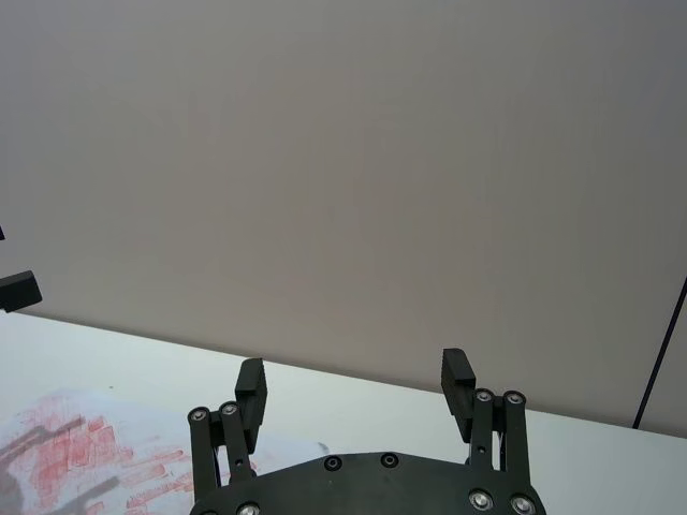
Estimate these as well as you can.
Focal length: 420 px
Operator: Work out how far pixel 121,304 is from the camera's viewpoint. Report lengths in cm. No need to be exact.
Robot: The depth is 48 centimeters.
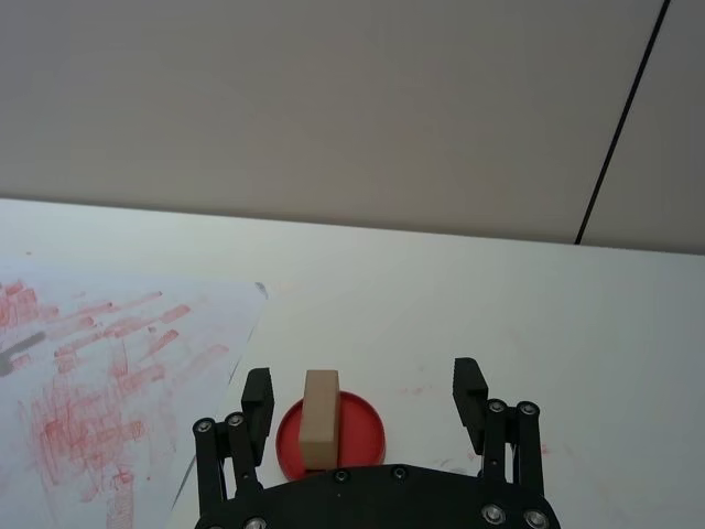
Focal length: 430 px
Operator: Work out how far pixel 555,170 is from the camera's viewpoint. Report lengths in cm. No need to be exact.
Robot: The depth is 38 centimeters.
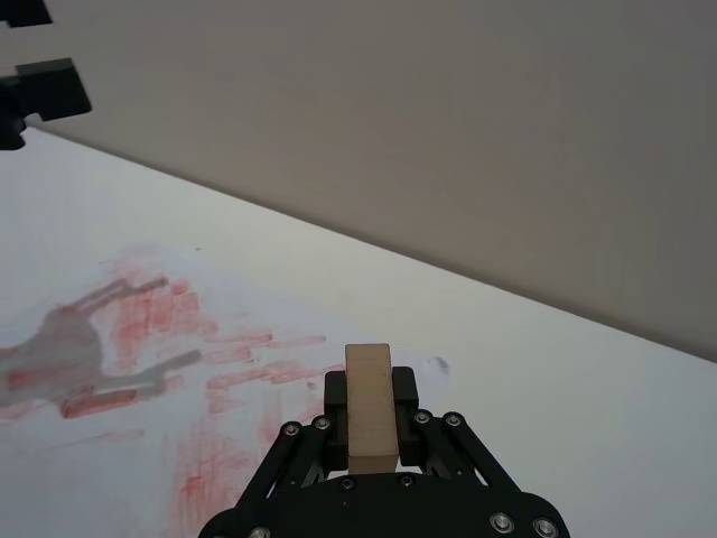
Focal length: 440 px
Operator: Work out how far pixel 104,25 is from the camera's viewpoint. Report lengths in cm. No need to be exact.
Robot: The depth is 38 centimeters.
